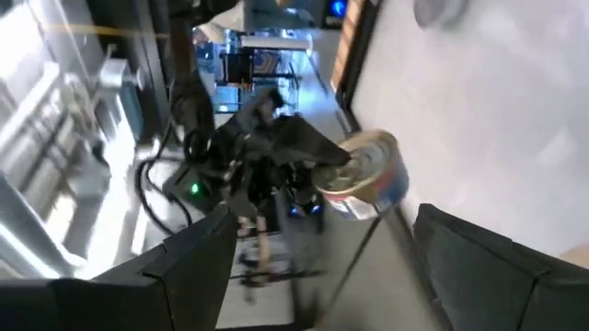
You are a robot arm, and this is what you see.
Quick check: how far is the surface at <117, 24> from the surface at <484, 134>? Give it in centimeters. I get 489.0 cm.
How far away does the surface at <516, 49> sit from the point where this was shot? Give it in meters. 0.365 m from the camera.
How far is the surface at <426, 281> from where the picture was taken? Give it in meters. 0.541 m, roughly.
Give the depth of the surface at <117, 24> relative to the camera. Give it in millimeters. 4005 mm, roughly.
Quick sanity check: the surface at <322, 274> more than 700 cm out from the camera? nope
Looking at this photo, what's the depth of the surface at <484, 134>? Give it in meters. I'd estimate 0.419 m.
